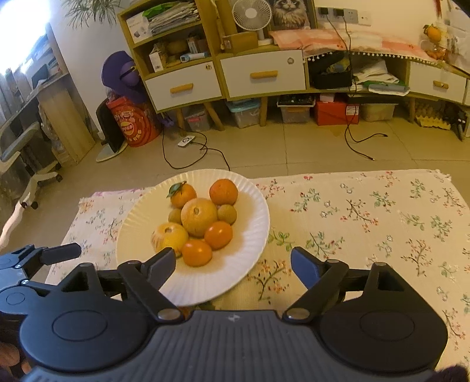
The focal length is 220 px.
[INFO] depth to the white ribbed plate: 0.223 m
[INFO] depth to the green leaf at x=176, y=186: 0.301 m
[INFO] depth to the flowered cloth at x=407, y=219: 0.233 m
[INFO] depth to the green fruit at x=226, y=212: 0.272 m
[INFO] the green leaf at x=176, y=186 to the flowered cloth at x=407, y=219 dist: 0.333 m
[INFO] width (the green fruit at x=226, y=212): 0.025 m
